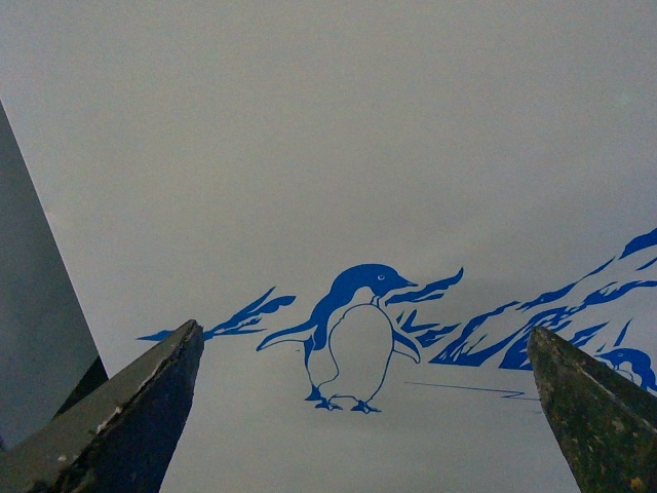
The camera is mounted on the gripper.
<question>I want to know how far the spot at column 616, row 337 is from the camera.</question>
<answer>approx. 24.6 cm</answer>
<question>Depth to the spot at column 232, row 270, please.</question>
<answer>approx. 25.2 cm</answer>
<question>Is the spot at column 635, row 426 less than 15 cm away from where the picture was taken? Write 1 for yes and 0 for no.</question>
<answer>1</answer>
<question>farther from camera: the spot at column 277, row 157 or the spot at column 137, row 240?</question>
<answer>the spot at column 137, row 240</answer>
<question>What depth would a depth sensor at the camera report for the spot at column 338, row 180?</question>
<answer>approx. 21.6 cm</answer>
